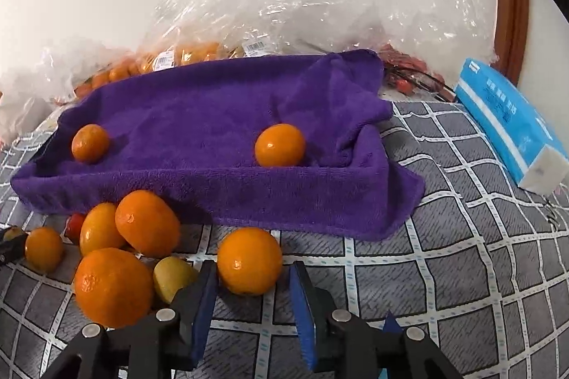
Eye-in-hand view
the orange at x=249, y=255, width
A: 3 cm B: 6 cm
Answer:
A
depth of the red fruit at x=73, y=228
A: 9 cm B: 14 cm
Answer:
B
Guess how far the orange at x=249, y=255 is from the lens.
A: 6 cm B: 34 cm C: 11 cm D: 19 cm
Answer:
C
